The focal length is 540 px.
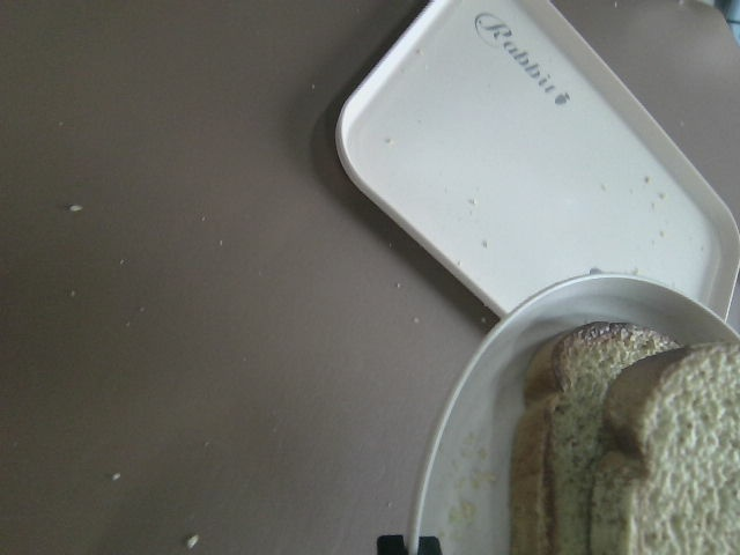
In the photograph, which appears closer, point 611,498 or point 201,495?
point 611,498

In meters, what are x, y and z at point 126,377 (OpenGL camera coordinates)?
(-0.099, -0.039, -0.218)

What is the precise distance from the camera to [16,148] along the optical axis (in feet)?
0.716

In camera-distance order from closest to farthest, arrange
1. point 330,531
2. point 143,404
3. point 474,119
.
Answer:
1. point 143,404
2. point 330,531
3. point 474,119

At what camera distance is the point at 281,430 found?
0.241 meters

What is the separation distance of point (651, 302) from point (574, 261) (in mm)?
152

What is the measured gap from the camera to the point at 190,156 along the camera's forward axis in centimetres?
25.2

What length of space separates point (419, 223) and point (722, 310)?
285 millimetres

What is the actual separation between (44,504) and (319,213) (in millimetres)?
169

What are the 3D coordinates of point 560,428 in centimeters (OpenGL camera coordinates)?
(5.9, -4.6, -16.6)

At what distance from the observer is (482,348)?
7.29 inches

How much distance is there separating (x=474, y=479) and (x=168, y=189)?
178 mm

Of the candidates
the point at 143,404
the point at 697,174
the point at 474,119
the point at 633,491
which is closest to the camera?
the point at 633,491

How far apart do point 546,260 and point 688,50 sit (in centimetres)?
31.5

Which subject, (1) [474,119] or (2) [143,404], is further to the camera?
(1) [474,119]

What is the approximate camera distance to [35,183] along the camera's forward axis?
218 millimetres

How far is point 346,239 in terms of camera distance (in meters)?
0.279

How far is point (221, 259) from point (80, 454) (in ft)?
0.318

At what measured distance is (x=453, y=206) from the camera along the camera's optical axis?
31.8 centimetres

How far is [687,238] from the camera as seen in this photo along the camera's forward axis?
427 millimetres

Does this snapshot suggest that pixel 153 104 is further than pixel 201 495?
Yes

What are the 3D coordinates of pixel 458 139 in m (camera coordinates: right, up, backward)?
(0.054, 0.087, -0.333)

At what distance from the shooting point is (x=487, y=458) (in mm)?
175
